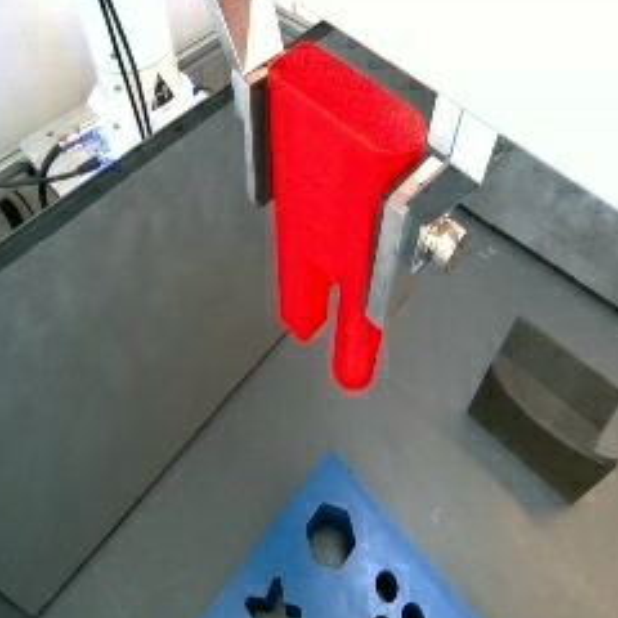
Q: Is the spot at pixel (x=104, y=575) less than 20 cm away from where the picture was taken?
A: No
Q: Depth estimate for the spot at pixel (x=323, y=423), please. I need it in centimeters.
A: 45.2
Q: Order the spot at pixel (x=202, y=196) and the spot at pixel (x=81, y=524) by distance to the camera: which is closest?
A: spot at pixel (x=81, y=524)
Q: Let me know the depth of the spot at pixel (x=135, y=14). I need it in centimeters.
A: 49.2
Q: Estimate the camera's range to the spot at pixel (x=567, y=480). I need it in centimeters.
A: 39.9
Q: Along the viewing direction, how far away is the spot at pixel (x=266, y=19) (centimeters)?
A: 12.7
